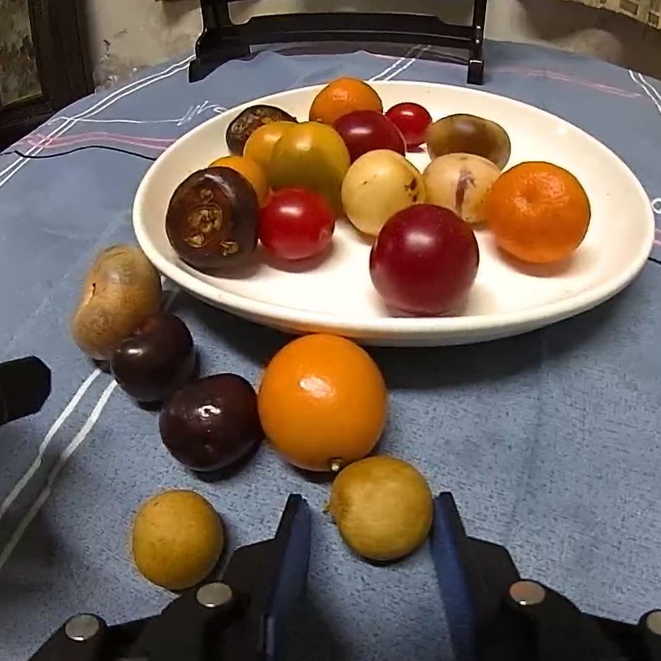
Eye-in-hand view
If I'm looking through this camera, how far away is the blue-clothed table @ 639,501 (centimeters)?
approx. 12.7 centimeters
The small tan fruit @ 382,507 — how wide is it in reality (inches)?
approx. 1.0 inches
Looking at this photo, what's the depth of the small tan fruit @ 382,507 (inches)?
approx. 4.3 inches
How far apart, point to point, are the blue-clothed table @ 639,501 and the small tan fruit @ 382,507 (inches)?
approx. 3.4 inches
